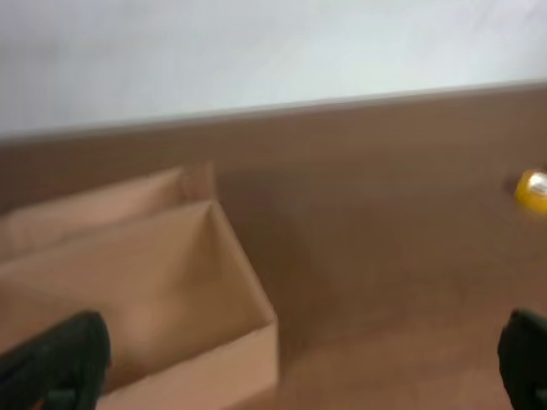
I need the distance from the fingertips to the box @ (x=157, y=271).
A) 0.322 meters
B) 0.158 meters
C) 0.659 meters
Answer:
A
